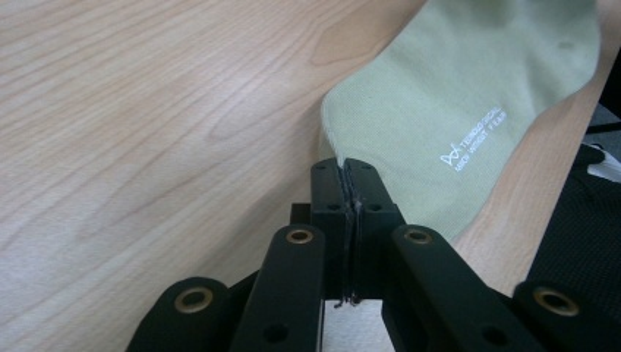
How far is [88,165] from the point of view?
0.335 ft

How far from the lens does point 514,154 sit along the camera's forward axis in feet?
0.507

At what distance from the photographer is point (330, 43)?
0.500 feet

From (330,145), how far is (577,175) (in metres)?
0.176

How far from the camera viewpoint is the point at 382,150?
11.8cm

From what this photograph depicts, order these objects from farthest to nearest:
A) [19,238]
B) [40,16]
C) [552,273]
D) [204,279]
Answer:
[552,273] > [40,16] > [19,238] > [204,279]

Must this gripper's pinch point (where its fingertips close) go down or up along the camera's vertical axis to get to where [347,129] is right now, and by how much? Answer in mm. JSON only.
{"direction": "up", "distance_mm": 25}

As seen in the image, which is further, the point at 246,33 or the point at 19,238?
the point at 246,33

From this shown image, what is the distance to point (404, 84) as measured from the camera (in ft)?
0.469

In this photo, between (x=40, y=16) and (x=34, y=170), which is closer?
(x=34, y=170)

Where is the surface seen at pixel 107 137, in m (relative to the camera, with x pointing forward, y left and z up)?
(0.107, 0.069, 0.013)

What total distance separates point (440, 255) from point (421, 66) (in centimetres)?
11.5

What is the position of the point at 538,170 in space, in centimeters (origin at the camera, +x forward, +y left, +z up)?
(15.4, -11.1, 0.3)

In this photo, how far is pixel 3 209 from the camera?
0.300ft

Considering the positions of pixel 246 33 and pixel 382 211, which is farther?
pixel 246 33

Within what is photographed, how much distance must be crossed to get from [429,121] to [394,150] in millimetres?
29

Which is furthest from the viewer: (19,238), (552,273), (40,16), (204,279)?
(552,273)

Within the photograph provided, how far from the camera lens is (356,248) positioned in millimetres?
76

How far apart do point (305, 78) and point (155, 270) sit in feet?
0.312

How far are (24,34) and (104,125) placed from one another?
47mm

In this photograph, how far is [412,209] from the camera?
0.352 feet

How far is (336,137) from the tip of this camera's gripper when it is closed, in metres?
0.022

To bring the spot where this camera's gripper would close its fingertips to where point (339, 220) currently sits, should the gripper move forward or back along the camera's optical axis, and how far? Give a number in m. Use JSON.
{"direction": "back", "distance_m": 0.038}

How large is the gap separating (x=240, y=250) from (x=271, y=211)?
0.017 m

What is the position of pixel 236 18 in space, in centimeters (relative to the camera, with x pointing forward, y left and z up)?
(14.4, 3.4, 7.2)

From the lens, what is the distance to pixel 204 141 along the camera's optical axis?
116mm

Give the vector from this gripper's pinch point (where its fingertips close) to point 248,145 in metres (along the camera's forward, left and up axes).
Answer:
(0.006, 0.033, 0.019)
